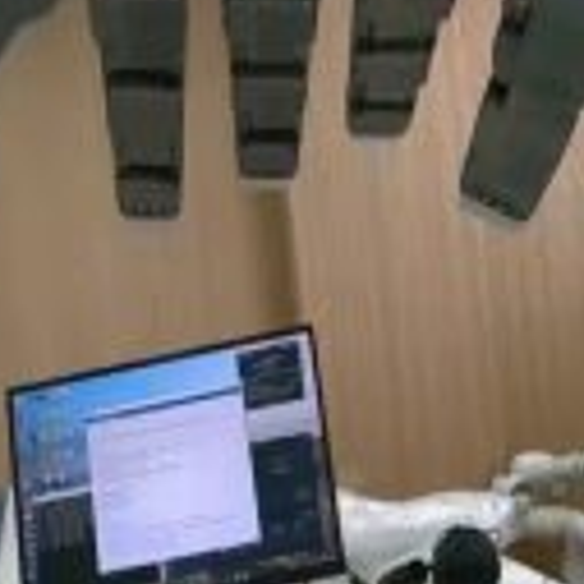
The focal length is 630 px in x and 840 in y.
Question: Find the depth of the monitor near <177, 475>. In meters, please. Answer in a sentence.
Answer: From where the picture was taken, the monitor near <177, 475> is about 1.03 meters away.

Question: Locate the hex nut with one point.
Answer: There isn't a hex nut in this view.

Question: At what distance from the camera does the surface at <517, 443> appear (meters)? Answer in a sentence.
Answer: The surface at <517, 443> appears at a camera distance of 2.85 meters.

